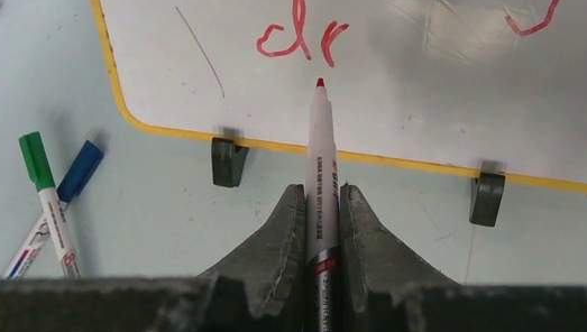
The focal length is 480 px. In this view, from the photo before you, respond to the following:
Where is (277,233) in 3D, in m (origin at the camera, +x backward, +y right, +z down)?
(-0.103, -0.003, 0.014)

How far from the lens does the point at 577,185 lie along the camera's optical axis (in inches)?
9.98

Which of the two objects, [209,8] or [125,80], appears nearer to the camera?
[209,8]

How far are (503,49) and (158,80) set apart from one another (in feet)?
0.628

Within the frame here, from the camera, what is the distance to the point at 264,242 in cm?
9.9

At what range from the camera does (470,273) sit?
27.0cm

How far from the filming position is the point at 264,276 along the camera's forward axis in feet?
0.270

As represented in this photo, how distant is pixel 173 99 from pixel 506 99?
0.620 feet

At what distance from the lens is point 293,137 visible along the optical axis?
0.940 ft

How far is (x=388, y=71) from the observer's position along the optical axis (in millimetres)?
248

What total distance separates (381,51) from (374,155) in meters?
0.064

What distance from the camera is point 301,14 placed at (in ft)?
0.798

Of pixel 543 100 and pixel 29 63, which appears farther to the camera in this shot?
pixel 29 63

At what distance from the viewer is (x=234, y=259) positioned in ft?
0.301

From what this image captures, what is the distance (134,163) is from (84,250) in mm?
63

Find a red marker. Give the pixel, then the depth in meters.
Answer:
[319, 141], 0.157 meters

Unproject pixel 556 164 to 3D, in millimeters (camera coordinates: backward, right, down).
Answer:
(-250, 142, -1)

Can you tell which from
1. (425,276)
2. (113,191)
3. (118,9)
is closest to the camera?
(425,276)
